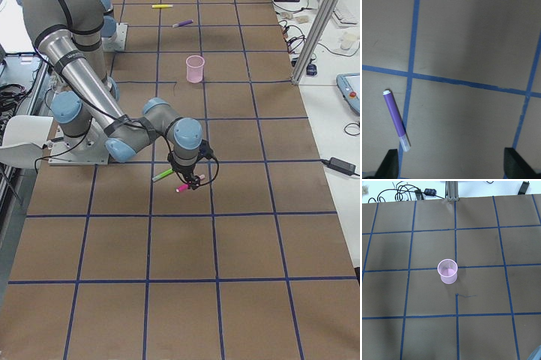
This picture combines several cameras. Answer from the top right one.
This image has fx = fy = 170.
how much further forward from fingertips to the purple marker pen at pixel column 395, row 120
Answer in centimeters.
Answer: 18.3 centimeters in the pointing direction.
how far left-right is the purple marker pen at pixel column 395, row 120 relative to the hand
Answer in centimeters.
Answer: My estimate is 9.7 centimeters to the left.
